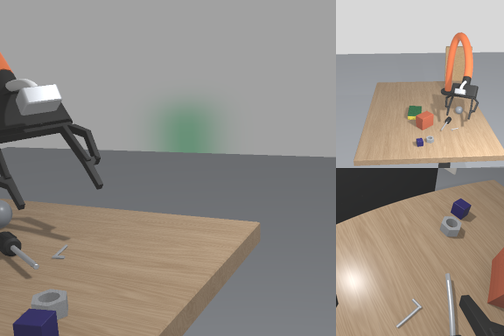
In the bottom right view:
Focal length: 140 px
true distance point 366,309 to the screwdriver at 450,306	10.4 cm
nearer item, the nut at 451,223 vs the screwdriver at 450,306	the screwdriver
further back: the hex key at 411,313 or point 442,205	point 442,205
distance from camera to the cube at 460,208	24.8 cm
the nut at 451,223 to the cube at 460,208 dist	3.4 cm
